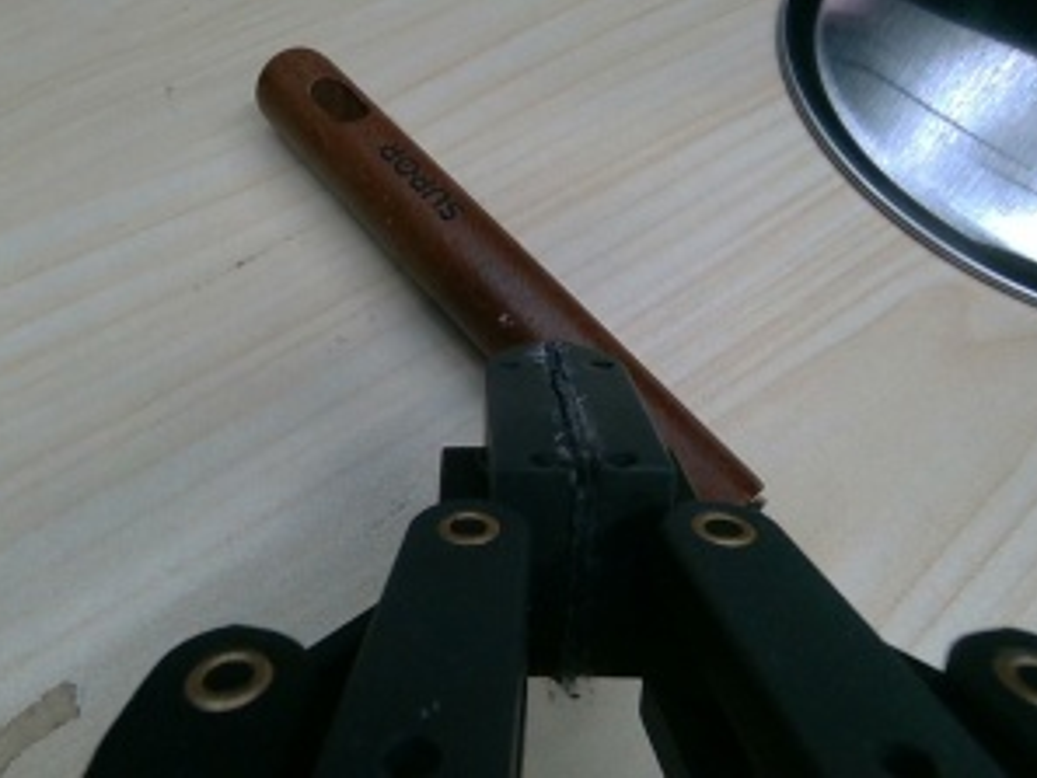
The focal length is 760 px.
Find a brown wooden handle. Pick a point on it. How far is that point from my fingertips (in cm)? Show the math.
Where the fingertips would meet: pixel (546, 410), depth: about 11.4 cm
Brown wooden handle: pixel (462, 259), depth: about 13.2 cm
Ahead = object depth - fingertip depth = 13.2 - 11.4 = 1.8 cm
Right of the fingertips: about -1.3 cm
Down from the fingertips: about -2.5 cm
Straight-line distance = sqrt(ahead^2 + right^2 + down^2) = sqrt(1.8^2 + (-1.3)^2 + (-2.5)^2) = 3.3 cm
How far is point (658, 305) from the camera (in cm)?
14.8
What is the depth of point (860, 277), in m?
0.154
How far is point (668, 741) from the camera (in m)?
0.072
